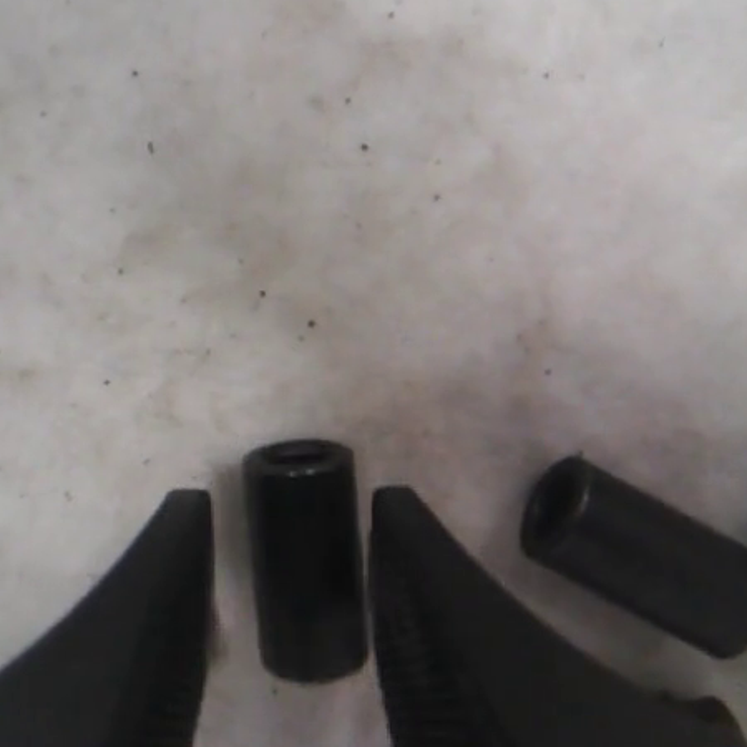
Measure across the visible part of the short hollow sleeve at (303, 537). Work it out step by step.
Actual size ≈ 3.6 cm
Opposite edges: (295, 440), (317, 683)
Apparent size = √((317 − 295)² + (683 − 440)²) = 244 px
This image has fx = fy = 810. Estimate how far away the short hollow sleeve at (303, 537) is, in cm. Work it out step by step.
Distance from the camera = focal length × actual size ÷ apparent size = 810 × 3.6 ÷ 244 = 12.0 cm
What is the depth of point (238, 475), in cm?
13.6
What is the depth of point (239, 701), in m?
0.14
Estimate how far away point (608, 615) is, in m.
0.14
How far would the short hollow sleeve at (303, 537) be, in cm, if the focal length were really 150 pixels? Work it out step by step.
Distance from the camera = focal length × actual size ÷ apparent size = 150 × 3.6 ÷ 244 = 2.2 cm
